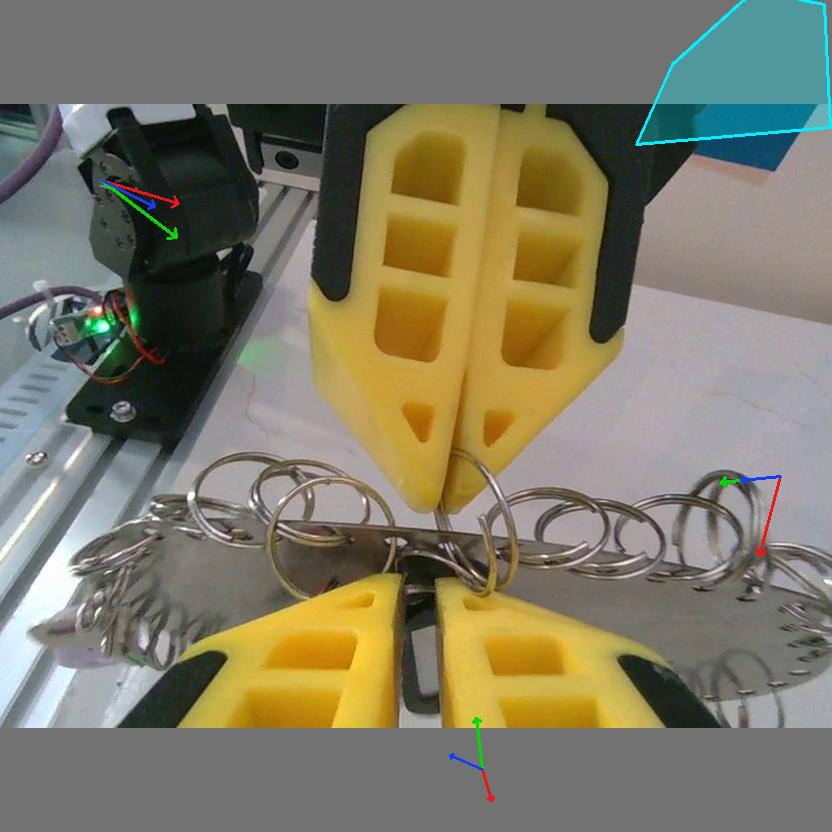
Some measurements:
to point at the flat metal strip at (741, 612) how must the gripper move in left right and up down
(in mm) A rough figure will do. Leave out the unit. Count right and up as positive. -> (73, -20)
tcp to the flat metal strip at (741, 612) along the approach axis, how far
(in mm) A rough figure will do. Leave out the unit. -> 15
